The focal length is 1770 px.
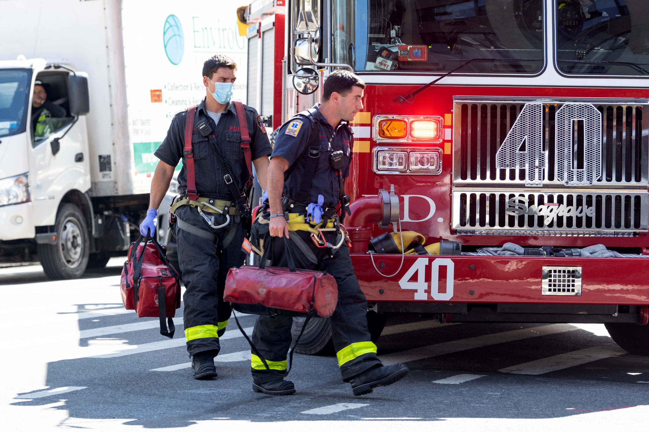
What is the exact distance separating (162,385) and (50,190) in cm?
1206

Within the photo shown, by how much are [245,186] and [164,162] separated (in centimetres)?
58

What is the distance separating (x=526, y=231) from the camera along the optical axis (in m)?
11.9

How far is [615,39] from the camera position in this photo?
40.6ft

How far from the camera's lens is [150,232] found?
12.0 metres

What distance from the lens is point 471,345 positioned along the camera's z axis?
14555 millimetres

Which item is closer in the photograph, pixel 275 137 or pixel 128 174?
pixel 275 137

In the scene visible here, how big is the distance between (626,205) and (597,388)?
4.63 feet

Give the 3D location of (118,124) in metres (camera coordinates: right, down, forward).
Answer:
(-2.84, -1.26, 24.42)

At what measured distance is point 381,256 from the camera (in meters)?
11.1

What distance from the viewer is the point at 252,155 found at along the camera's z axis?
12148mm

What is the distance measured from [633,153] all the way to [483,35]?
1317 mm

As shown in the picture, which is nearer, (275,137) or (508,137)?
(508,137)

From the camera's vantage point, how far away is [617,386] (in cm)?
1145

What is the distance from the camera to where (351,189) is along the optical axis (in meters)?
11.9

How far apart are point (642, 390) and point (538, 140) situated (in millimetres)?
1804

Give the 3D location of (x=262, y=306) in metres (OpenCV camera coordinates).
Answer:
(-0.36, 0.52, 10.27)

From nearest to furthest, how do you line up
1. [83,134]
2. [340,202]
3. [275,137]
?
[340,202] → [275,137] → [83,134]

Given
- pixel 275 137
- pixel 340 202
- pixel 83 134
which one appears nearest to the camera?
pixel 340 202

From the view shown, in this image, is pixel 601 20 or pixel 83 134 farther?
pixel 83 134

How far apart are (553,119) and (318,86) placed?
170cm

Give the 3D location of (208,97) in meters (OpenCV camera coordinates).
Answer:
(-0.79, -0.81, 12.04)

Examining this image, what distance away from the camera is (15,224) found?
22.3 m
